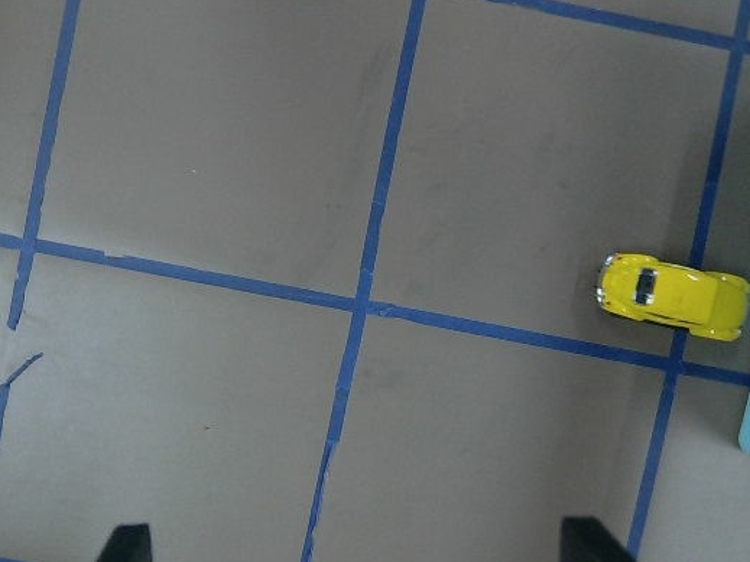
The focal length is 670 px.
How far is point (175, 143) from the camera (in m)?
0.486
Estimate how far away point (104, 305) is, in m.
0.491
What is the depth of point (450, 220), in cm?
49.2
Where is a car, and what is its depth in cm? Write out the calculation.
Location: (640, 286)
Opposite edges: (665, 324), (679, 266)
Span in the image = √((679 − 665)² + (324 − 266)²) = 60 px
Physical span ≈ 4.1 cm
Distance = focal length × physical span ÷ span in the image = 670 × 4.1 ÷ 60 = 45.8 cm
